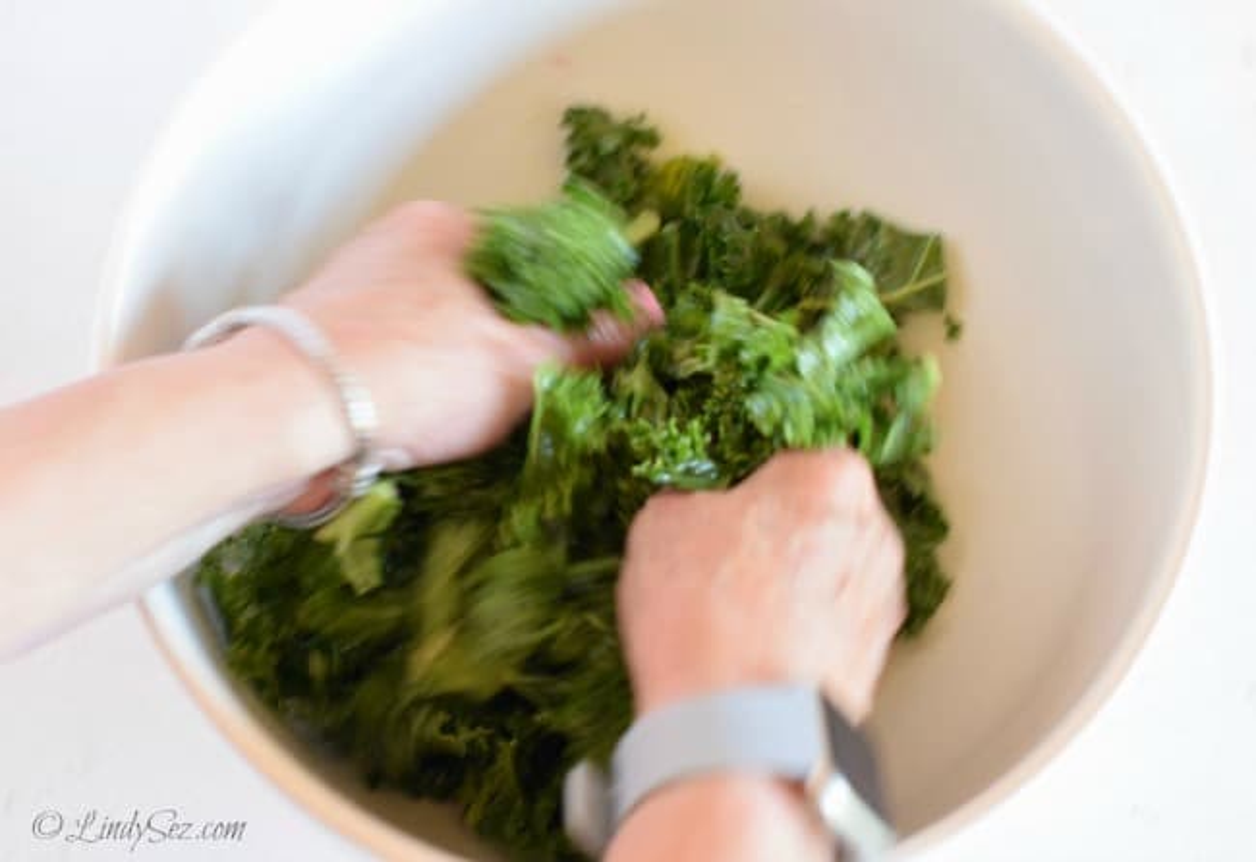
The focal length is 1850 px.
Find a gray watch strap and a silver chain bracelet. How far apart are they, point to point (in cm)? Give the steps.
Gray watch strap: at (719, 741), depth: about 48.5 cm
Silver chain bracelet: at (335, 375), depth: about 51.9 cm
Gap across the image: about 14.3 cm
Depth gap = 51.9 - 48.5 = 3.4 cm
Distance = sqrt(gap across the image^2 + depth gap^2) = sqrt(14.3^2 + 3.4^2) = 14.7 cm
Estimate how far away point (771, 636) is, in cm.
51.3
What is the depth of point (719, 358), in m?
0.529
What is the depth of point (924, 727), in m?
0.572
